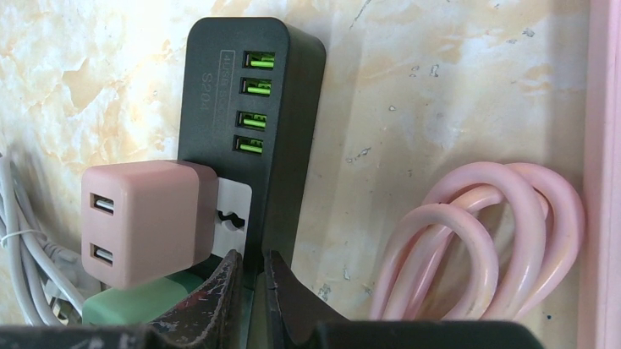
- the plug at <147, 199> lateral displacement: Left by 3.5 centimetres
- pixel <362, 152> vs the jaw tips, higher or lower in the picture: Higher
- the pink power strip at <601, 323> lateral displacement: Right by 9.2 centimetres
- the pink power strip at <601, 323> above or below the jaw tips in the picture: Below
